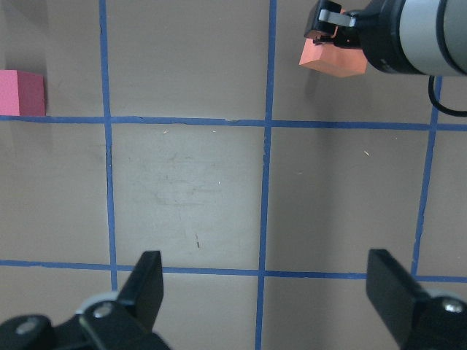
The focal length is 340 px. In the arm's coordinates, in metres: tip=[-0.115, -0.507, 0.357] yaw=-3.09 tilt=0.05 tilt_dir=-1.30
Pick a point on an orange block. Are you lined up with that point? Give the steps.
Orange block: at (339, 62)
Where the gripper would land: (255, 161)
Error right in the picture ≈ 0.092 m
Error up in the picture ≈ 0.122 m
Picture right, in the arm's axes = (cos(yaw), sin(yaw)) = (cos(-3.09), sin(-3.09)) = (-0.999, -0.052)
Picture up, in the arm's axes = (-sin(yaw), cos(yaw)) = (0.052, -0.999)
Move = error right × picture right + error up × picture up = 0.092 × (-0.999, -0.052) + 0.122 × (0.052, -0.999) = (-0.086, -0.127) m
New position = tip + move = (-0.115, -0.507) + (-0.086, -0.127) = (-0.201, -0.634) m
Length of the move = √((-0.086)² + (-0.127)²) = 0.153 m
Lined up (within 0.02 m)? 0.153 ≥ 0.02, so no
